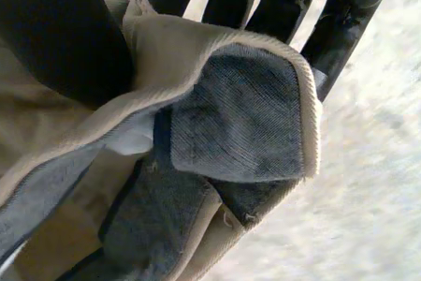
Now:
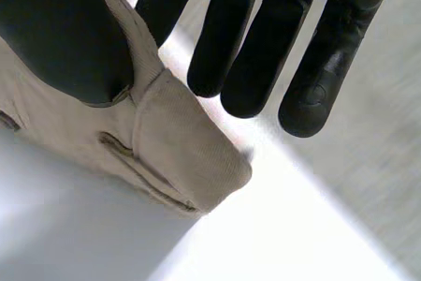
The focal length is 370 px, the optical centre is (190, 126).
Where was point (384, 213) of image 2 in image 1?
out of view
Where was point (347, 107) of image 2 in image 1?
out of view
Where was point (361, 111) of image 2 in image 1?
out of view
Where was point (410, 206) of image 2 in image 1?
out of view
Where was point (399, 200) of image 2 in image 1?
out of view
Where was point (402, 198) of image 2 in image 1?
out of view
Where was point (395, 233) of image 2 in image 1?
out of view
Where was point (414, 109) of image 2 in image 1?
out of view
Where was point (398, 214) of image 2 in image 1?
out of view
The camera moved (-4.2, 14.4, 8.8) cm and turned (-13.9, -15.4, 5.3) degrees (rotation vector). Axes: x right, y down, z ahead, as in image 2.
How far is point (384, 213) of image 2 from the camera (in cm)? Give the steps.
In image 1: out of view, so can't triangulate
Depth by eye ≈ 59.5 cm
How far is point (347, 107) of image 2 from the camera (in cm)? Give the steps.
In image 1: out of view, so can't triangulate
Depth by eye ≈ 59.1 cm
